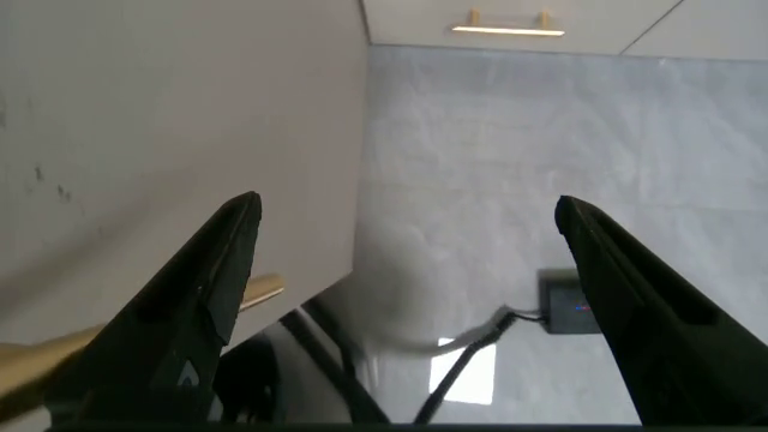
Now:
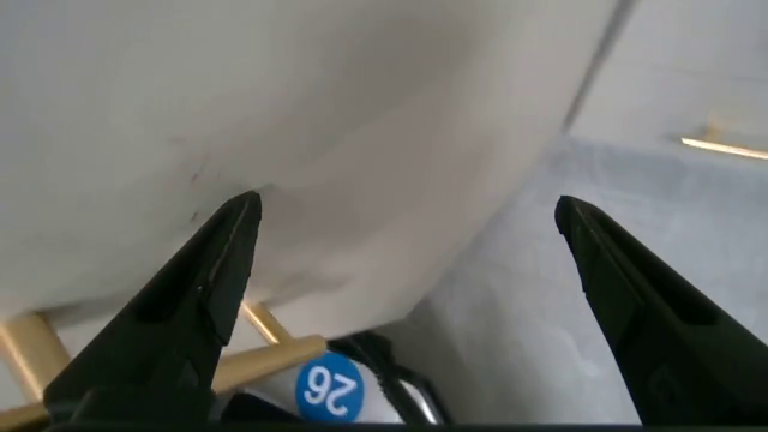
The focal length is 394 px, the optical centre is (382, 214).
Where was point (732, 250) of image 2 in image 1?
[532, 126]
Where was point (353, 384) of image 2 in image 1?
hidden
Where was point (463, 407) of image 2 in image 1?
[341, 315]
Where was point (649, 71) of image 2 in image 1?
out of view
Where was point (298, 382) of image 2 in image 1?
hidden
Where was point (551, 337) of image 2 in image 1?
[404, 235]
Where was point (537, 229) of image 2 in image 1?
[376, 141]
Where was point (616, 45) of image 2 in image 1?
out of view
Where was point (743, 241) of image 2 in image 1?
[539, 117]
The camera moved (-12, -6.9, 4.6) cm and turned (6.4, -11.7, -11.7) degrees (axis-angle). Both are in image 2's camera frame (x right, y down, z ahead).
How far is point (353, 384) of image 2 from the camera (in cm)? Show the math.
Match in image 1: hidden, so can't triangulate
Estimated depth ≈ 51.3 cm
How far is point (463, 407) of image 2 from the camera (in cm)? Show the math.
Match in image 1: (341, 315)
Lens distortion: small
Without the rotation = (341, 315) rotated by (-6.4, 11.7, 11.7) degrees = (396, 360)
Disparity in x = 396 - 463 = -67 px
Pixels from centre = 396 - 382 = 14 px
Depth = (focal length * move right - pixels from centre * move ahead) / disparity = (394 * (-12) - 14 * 4.6) / (-67) = (-4728 - 64.4) / (-67) = -4792.4 / (-67) = 71.5 cm
